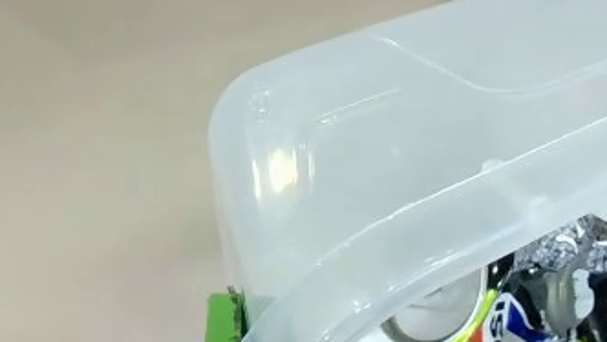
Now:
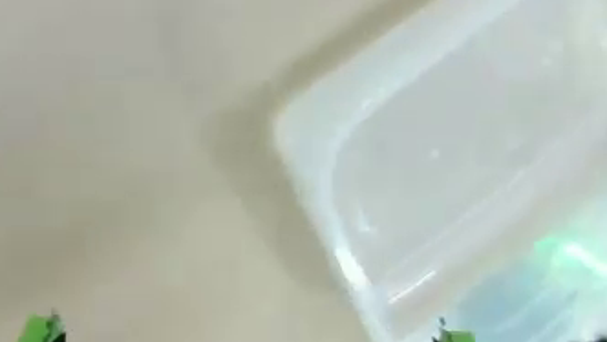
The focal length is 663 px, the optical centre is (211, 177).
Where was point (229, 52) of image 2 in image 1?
out of view
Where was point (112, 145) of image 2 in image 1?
[374, 11]
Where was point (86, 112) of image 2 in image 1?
out of view
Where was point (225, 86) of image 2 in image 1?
out of view
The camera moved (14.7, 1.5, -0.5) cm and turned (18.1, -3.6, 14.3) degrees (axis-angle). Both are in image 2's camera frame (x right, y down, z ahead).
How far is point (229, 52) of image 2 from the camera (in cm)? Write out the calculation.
Same point in image 1: out of view, so can't triangulate
Depth by eye ≈ 35.0 cm
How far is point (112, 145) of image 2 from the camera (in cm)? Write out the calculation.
Same point in image 1: (374, 11)
Lens distortion: too large to triangulate
Depth by eye ≈ 34.6 cm
